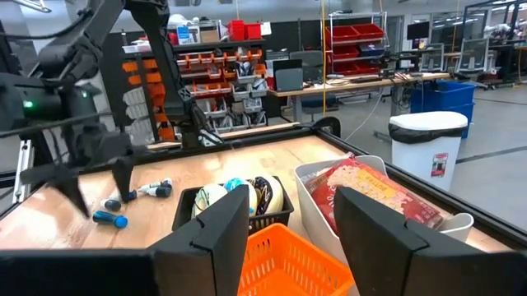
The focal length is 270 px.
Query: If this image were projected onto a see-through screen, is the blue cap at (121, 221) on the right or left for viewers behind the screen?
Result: right
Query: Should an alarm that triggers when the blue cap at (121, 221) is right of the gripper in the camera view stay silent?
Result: yes
